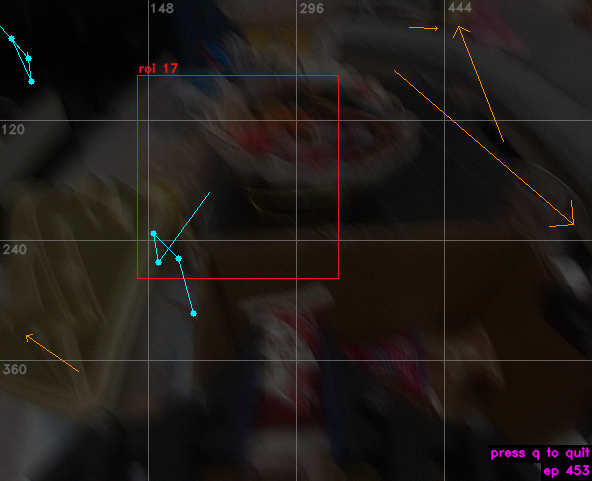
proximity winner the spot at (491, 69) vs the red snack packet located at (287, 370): red snack packet located at (287, 370)
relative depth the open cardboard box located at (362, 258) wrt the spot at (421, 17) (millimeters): -1361
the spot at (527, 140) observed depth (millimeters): 1049
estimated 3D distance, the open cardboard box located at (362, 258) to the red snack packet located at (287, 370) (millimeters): 115
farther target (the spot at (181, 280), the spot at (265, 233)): spot at (265, 233)
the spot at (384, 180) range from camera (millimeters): 494
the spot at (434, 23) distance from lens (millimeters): 1607
